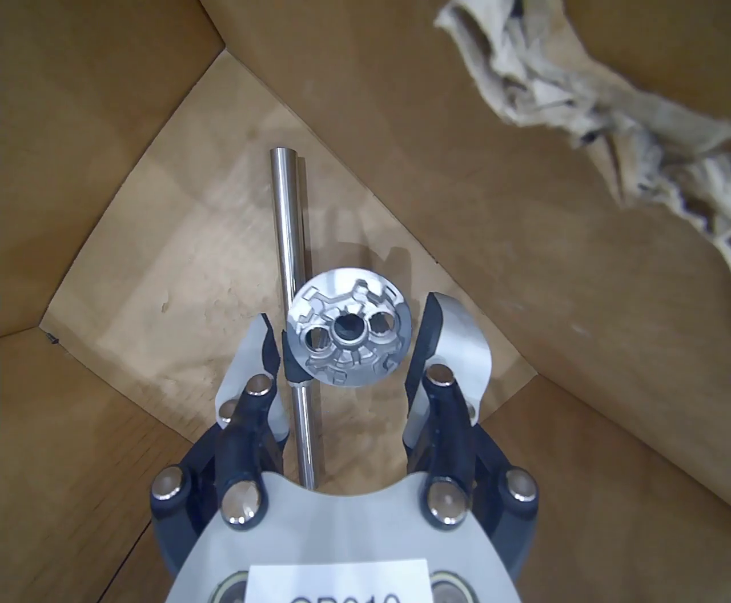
Question: In the real world, how wide is the machined metal disc in inches? A rough figure will do.
Answer: 2

Question: For this photo, is the machined metal disc or the polished metal rod closer to the camera?
Answer: machined metal disc

